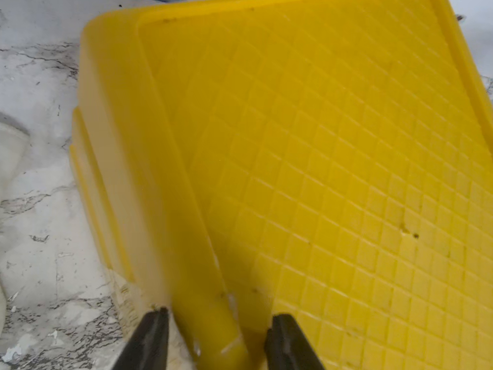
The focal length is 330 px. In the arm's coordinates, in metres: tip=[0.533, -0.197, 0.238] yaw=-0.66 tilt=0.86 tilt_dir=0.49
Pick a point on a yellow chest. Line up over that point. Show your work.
Yellow chest: at (350, 197)
Spot straight below the gripper: (214, 326)
Offset right in the image ≈ 0.054 m
Offset up in the image ≈ 0.037 m
Image right, in the arm's axes = (cos(yaw), sin(yaw)) = (cos(-0.66), sin(-0.66)) = (0.790, -0.613)
Image up, in the arm's axes = (-sin(yaw), cos(yaw)) = (0.613, 0.790)
Move = offset right * image right + offset up * image up = 0.054 * (0.790, -0.613) + 0.037 * (0.613, 0.790) = (0.065, -0.004) m
Goal = tip + move = (0.533, -0.197) + (0.065, -0.004) = (0.598, -0.201) m
Length of the move = sqrt(0.065^2 + (-0.004)^2) = 0.065 m
Lined up already (within 0.02 m)? 0.065 >= 0.02, so no
